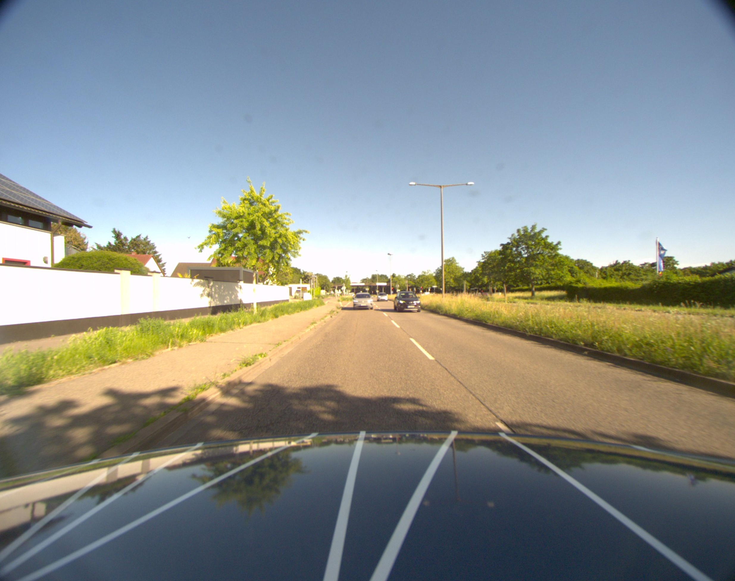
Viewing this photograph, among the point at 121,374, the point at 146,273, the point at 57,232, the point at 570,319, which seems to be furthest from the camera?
the point at 57,232

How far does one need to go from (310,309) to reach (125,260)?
1373cm

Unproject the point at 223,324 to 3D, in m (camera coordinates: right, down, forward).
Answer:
(-5.20, 1.24, 9.68)

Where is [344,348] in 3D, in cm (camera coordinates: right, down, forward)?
(-72, 177, 822)

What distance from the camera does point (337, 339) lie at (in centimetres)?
992

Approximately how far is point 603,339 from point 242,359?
876cm

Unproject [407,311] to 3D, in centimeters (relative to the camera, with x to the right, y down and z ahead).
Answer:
(343, 181, 2354)

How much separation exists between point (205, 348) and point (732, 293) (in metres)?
34.9

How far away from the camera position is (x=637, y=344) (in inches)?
236

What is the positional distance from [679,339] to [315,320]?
527 inches

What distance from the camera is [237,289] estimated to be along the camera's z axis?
60.8 feet

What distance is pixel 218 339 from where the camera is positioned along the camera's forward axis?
869 cm

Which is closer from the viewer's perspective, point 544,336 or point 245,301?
point 544,336

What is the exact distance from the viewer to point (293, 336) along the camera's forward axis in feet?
32.3

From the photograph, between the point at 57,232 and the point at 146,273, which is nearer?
the point at 146,273

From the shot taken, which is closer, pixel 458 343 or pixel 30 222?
pixel 458 343

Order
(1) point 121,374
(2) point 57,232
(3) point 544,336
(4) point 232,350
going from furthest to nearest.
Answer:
(2) point 57,232, (3) point 544,336, (4) point 232,350, (1) point 121,374

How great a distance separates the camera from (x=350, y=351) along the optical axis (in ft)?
25.7

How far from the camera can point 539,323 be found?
940cm

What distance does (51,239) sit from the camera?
40.7ft

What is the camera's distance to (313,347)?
860 centimetres

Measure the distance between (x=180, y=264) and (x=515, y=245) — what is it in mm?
81072

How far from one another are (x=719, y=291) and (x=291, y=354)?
33.0 m
